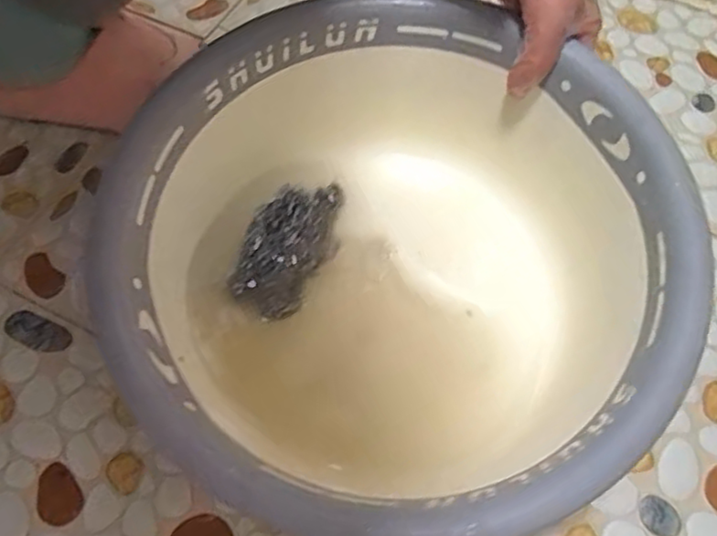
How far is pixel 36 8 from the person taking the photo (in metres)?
0.506

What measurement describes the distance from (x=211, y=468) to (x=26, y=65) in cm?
38.9

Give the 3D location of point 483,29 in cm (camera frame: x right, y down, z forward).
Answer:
(8.4, -16.1, 44.4)

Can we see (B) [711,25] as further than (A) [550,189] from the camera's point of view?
Yes

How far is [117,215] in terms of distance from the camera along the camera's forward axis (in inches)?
15.52

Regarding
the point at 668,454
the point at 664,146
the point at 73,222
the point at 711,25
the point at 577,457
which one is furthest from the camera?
the point at 711,25

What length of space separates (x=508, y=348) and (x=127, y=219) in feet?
0.855

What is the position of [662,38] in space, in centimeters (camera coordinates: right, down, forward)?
(29.9, -22.5, 64.7)

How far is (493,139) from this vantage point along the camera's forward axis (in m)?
0.486

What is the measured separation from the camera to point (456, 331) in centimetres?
46.5

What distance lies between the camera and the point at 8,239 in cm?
51.9

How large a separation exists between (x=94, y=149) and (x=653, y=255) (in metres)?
0.450

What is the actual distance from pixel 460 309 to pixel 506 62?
0.578 feet

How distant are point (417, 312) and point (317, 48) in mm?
198

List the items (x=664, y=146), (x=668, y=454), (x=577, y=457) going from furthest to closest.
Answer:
(x=668, y=454) > (x=664, y=146) > (x=577, y=457)

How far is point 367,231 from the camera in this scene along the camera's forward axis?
0.493m

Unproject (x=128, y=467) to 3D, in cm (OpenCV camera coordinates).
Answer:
(-15.0, 13.1, 43.1)

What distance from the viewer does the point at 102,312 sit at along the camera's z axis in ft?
1.192

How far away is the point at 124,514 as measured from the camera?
16.46 inches

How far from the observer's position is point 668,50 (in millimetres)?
638

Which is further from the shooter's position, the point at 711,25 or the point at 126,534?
the point at 711,25

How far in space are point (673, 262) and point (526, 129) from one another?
14.6cm

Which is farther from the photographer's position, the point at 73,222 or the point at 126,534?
the point at 73,222
